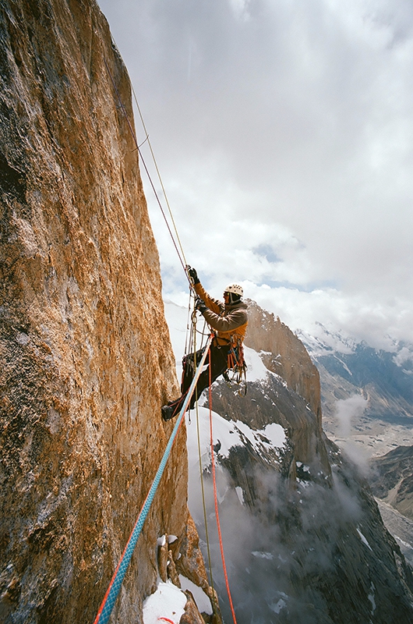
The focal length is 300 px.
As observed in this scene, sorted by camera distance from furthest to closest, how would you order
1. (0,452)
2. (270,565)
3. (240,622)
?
1. (270,565)
2. (240,622)
3. (0,452)

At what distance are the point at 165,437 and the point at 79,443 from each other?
313 centimetres

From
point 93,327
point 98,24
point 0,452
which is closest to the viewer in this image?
point 0,452

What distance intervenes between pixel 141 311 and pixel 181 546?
5476 mm

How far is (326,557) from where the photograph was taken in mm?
32031

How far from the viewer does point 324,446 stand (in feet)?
156

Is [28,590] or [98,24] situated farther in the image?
[98,24]

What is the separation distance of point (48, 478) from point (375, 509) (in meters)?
64.1

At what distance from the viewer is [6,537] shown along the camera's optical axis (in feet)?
4.95

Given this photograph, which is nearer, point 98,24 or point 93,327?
point 93,327

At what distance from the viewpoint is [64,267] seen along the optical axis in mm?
2400

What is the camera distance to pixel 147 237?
19.4 feet

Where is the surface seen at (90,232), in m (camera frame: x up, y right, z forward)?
(0.81, -1.20, 3.03)

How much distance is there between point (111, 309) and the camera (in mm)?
3316

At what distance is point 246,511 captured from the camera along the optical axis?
26078 millimetres

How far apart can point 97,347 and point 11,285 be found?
124cm

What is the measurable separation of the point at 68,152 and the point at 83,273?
44.0 inches

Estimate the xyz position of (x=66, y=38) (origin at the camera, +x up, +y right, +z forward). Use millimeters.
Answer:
(2804, -1436, 3031)

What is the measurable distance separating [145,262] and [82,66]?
2.91m

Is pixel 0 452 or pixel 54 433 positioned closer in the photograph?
pixel 0 452

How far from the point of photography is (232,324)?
476cm

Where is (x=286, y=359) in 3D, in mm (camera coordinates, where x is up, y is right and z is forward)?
(-8839, 14732, 54469)

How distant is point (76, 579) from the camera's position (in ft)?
6.74
